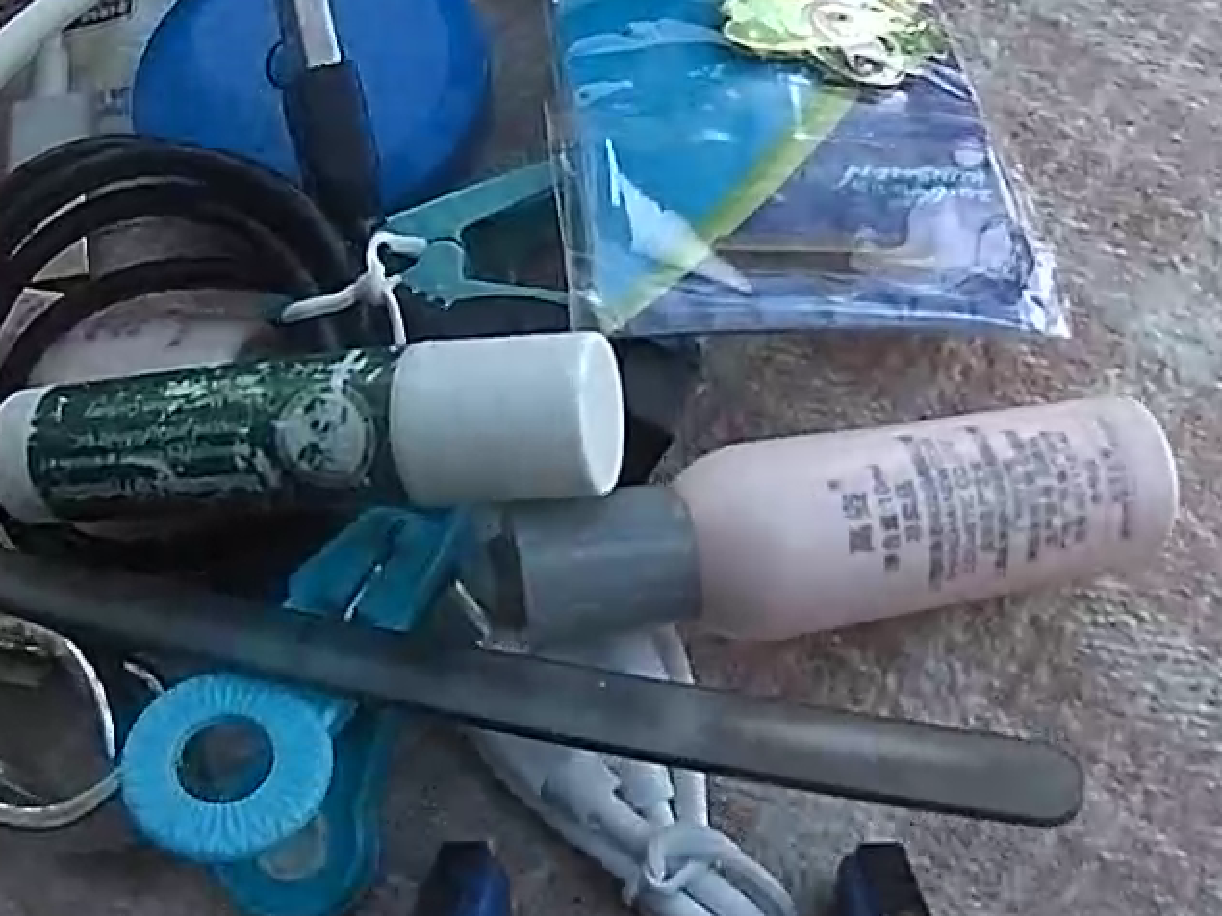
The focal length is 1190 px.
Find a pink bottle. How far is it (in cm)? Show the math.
Pixel: (809, 532)
Edges: (817, 435), (841, 626)
Size in the image = sqrt((841 - 817)^2 + (626 - 435)^2) = 193 px
Actual size ≈ 1.9 cm
Depth = focal length * actual size / size in the image = 1190 * 1.9 / 193 = 11.7 cm
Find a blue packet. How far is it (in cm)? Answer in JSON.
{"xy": [776, 151], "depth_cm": 13.5}
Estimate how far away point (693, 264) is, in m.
0.127
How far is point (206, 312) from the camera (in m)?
0.125
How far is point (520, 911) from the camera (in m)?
0.127
